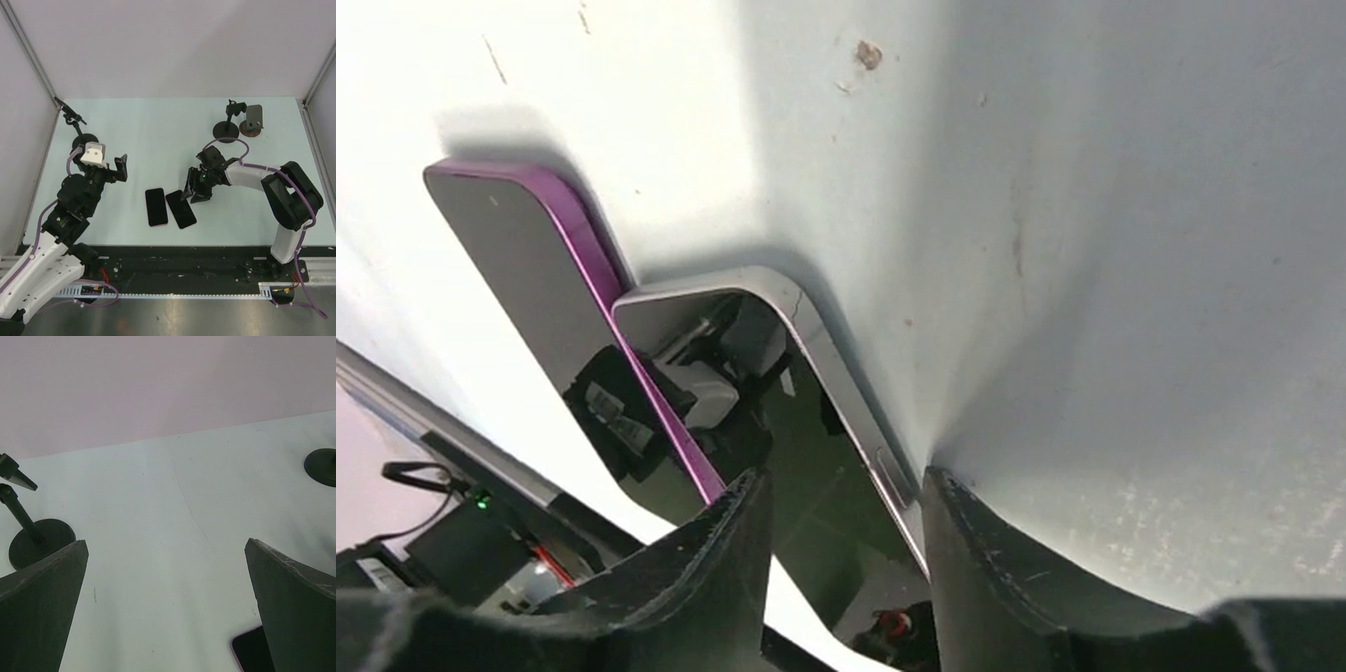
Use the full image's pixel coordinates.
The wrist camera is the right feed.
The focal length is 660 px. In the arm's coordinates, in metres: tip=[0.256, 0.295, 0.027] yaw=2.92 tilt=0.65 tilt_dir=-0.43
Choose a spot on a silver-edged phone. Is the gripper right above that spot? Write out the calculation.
Silver-edged phone: pixel (763, 358)
Spot straight below the gripper: (859, 466)
Gap right in the image ≈ -0.024 m
Gap up in the image ≈ 0.023 m
Image right, in the arm's axes = (cos(yaw), sin(yaw)) = (cos(2.92), sin(2.92)) = (-0.976, 0.220)
Image up, in the arm's axes = (-sin(yaw), cos(yaw)) = (-0.220, -0.976)
Move = gap right × image right + gap up × image up = -0.024 × (-0.976, 0.220) + 0.023 × (-0.220, -0.976) = (0.018, -0.028) m
New position = tip + move = (0.256, 0.295) + (0.018, -0.028) = (0.274, 0.267) m
Distance to move = √(0.018² + (-0.028)²) = 0.033 m
Lined up (within 0.02 m)? 0.033 ≥ 0.02, so no
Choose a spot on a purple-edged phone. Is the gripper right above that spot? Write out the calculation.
Purple-edged phone: pixel (520, 249)
Spot straight below the gripper: (859, 466)
Gap right in the image ≈ -0.115 m
Gap up in the image ≈ 0.020 m
Image right, in the arm's axes = (cos(yaw), sin(yaw)) = (cos(2.92), sin(2.92)) = (-0.976, 0.220)
Image up, in the arm's axes = (-sin(yaw), cos(yaw)) = (-0.220, -0.976)
Move = gap right × image right + gap up × image up = -0.115 × (-0.976, 0.220) + 0.020 × (-0.220, -0.976) = (0.108, -0.045) m
New position = tip + move = (0.256, 0.295) + (0.108, -0.045) = (0.364, 0.250) m
Distance to move = √(0.108² + (-0.045)²) = 0.117 m
Lined up (within 0.02 m)? 0.117 ≥ 0.02, so no
